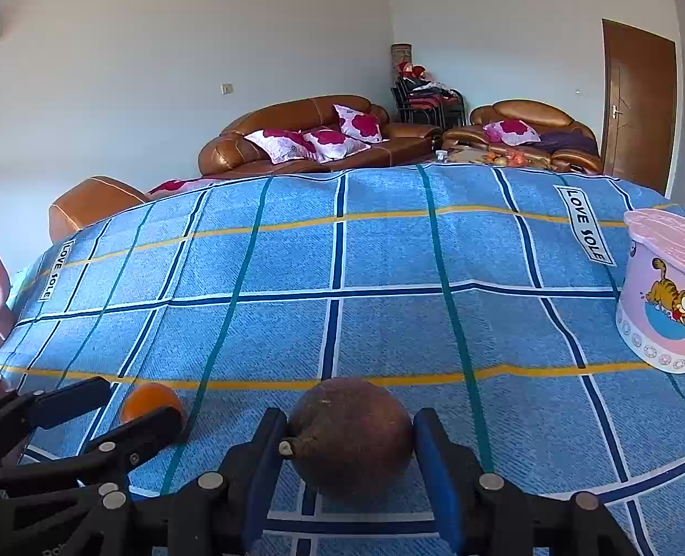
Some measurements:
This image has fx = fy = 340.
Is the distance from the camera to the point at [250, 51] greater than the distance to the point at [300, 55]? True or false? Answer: False
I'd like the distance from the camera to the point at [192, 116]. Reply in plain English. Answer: The point at [192, 116] sits about 215 centimetres away.
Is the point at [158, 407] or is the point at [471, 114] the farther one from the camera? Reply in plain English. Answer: My answer is the point at [471, 114].
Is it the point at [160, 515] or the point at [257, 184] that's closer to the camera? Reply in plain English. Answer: The point at [160, 515] is nearer.
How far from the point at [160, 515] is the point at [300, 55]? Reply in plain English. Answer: About 346 centimetres apart.
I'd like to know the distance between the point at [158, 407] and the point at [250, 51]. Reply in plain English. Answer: About 306 centimetres apart.
